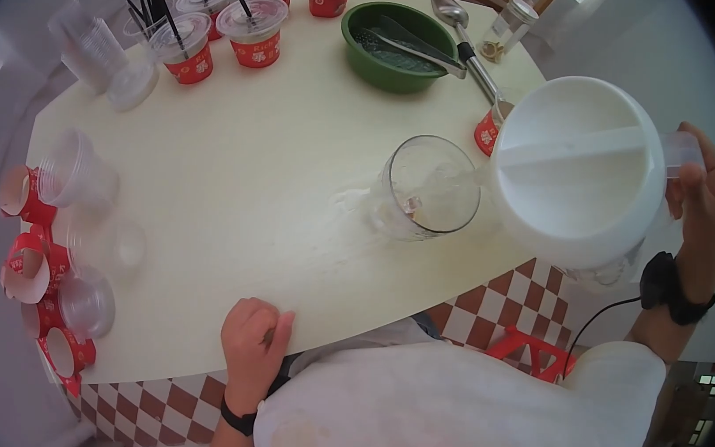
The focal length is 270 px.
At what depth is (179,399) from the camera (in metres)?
0.746

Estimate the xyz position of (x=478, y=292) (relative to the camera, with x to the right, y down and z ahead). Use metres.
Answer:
(0.569, 0.316, 1.147)

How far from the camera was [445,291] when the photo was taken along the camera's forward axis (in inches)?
13.13

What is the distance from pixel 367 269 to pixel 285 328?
4.76 inches

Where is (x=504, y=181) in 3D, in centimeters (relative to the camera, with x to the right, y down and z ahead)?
(9.6, -2.8, 15.8)

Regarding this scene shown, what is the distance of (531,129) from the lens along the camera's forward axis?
0.148 metres

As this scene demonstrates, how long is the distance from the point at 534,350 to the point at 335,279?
121.6 centimetres

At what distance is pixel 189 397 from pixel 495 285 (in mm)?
1428

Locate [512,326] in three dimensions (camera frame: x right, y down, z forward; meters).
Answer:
(0.804, 0.513, 1.158)

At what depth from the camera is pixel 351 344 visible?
35.8cm

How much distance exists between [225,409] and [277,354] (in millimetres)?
115

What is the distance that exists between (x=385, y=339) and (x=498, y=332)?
1.094 m

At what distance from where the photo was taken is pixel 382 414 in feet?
0.607

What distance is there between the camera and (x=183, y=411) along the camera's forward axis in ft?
2.453

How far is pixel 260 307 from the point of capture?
247 mm

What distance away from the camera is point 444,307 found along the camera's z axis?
1101 millimetres

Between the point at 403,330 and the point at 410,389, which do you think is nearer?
the point at 410,389

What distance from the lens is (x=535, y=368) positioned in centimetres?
98.2

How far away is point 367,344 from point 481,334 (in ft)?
3.350
